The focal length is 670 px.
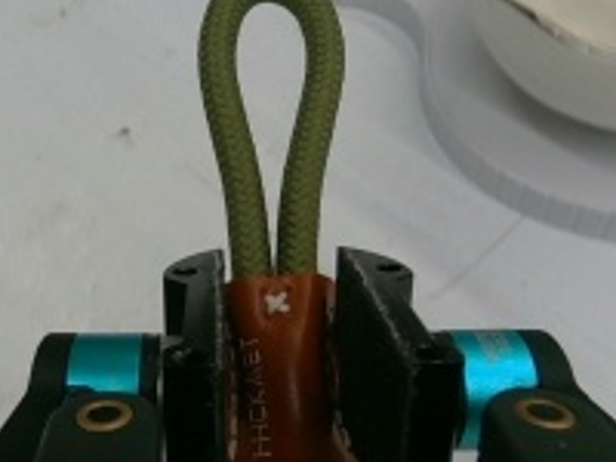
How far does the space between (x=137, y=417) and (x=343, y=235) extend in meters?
0.205

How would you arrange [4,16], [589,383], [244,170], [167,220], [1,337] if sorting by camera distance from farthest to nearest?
1. [4,16]
2. [167,220]
3. [1,337]
4. [589,383]
5. [244,170]

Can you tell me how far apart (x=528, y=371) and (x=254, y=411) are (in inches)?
1.65

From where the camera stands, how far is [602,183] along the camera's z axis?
25.6cm

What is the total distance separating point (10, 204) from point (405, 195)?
176mm

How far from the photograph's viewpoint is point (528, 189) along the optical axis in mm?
261

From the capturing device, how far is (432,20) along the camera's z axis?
31.7 centimetres

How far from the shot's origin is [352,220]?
0.273 meters

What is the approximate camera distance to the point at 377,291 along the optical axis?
0.096 metres

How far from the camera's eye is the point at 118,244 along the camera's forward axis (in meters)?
0.276

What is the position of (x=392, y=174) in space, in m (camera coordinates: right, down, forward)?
(0.033, -0.023, 0.284)

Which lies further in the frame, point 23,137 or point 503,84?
point 23,137

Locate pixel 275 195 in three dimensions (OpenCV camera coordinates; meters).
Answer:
(-0.015, -0.015, 0.284)

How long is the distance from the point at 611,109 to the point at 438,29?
0.103m

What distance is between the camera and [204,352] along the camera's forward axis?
79mm

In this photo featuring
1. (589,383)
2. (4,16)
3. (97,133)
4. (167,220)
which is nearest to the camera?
(589,383)

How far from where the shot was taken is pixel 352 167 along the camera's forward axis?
0.289 meters

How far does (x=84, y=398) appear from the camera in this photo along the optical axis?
0.228 ft

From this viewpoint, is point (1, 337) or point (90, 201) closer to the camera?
point (1, 337)

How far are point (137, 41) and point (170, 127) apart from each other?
7.2cm

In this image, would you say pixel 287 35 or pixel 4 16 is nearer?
pixel 287 35

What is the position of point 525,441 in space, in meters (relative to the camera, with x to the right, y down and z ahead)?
(0.021, 0.021, 0.068)

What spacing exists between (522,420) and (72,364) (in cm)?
5.3
